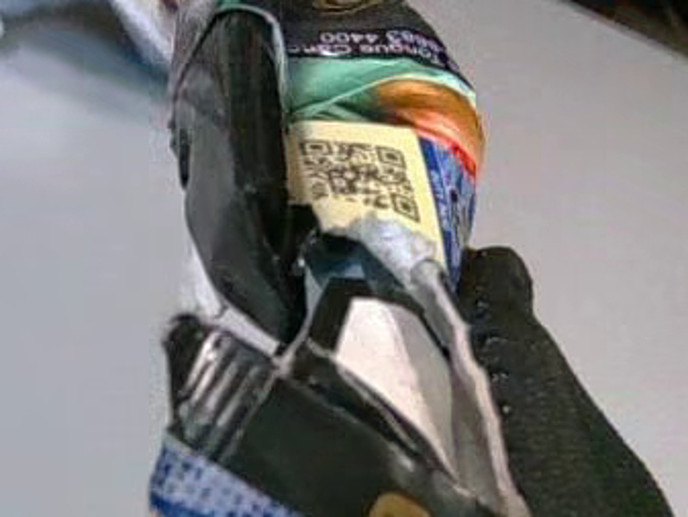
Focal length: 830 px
the point at (358, 236) depth (from camera) (centimeters) = 6.4
the point at (493, 315) z distance from camera (centimeters) = 7.2
the point at (523, 374) distance from viewpoint (centimeters) = 6.8
